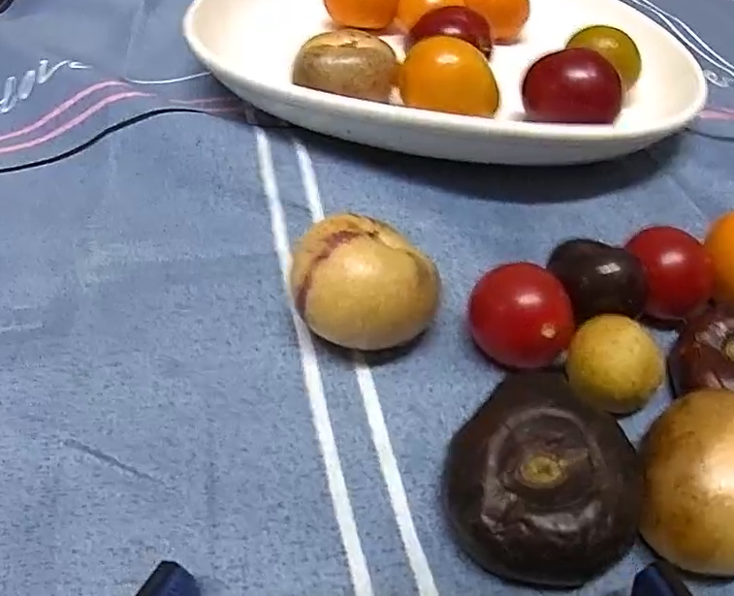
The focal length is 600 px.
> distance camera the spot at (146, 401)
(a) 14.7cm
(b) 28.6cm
a
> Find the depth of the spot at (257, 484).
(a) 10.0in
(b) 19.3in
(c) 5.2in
c
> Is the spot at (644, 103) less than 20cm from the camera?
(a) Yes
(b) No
b
